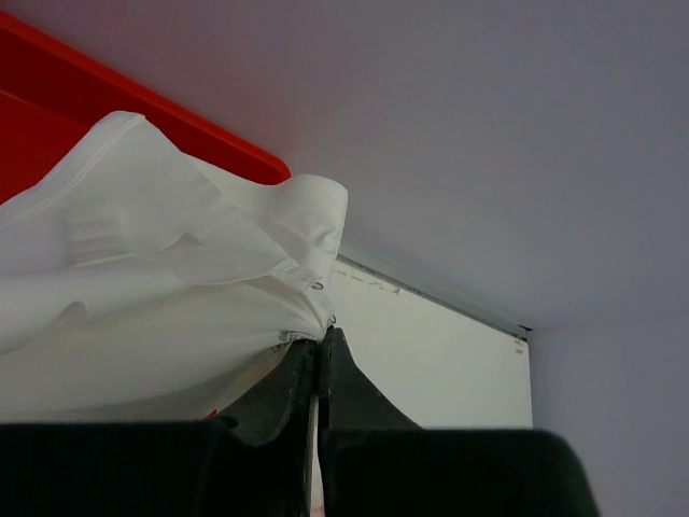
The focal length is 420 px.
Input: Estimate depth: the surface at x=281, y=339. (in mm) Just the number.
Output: 144
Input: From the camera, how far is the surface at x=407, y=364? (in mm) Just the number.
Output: 642
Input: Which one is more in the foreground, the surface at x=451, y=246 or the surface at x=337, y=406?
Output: surface at x=337, y=406
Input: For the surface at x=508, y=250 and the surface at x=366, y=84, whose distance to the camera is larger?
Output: surface at x=508, y=250
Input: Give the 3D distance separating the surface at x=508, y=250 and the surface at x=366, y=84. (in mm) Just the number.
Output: 359
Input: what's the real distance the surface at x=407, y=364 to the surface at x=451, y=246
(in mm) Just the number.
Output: 192
